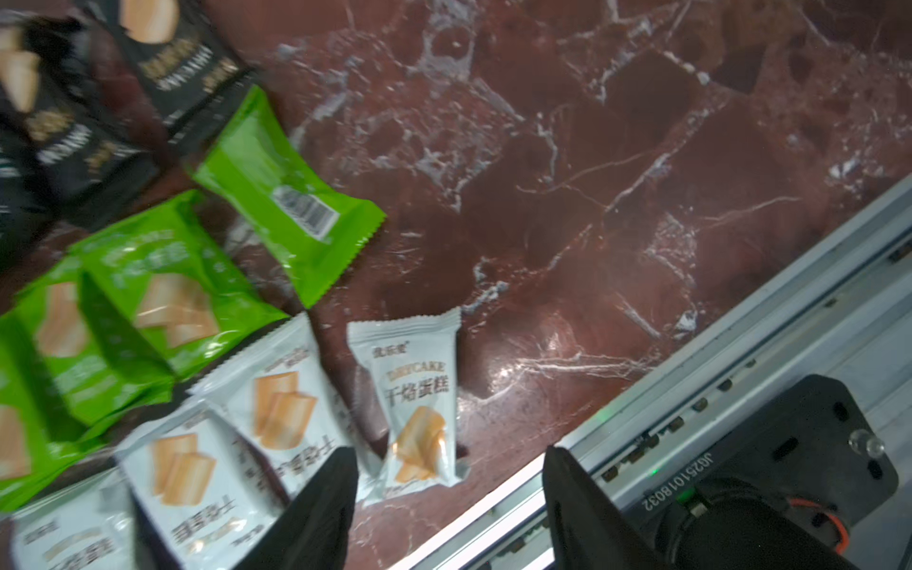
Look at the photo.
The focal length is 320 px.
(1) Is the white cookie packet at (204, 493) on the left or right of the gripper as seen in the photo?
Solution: Left
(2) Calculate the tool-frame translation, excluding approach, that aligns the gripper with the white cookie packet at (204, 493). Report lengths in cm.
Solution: Left 11.5 cm, then down 6.2 cm
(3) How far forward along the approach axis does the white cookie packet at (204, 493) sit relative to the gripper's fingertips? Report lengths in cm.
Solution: About 2.9 cm
